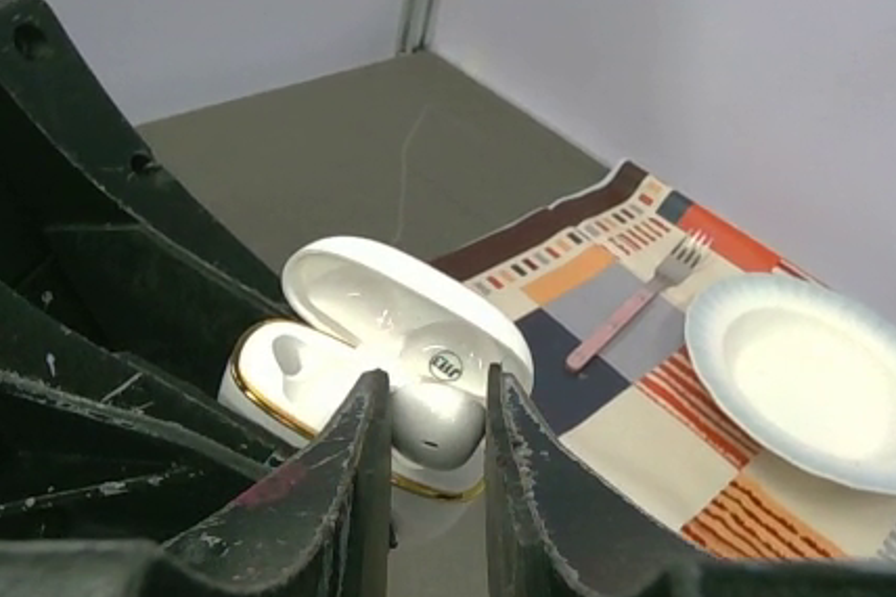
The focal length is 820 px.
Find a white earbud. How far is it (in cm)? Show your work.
Location: (434, 417)
Edge pixels: (430, 468), (442, 383)
Size in the image = √((442 - 430)² + (468 - 383)²) = 86 px
Physical size ≈ 1.5 cm
Distance = focal length · physical size / size in the image = 820 · 1.5 / 86 = 14.3 cm
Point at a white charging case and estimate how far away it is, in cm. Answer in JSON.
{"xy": [373, 304], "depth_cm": 16.0}
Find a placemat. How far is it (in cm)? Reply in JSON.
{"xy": [639, 417], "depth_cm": 55.8}
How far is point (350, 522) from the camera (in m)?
0.086
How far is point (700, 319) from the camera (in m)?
0.596
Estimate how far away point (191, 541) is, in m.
0.077
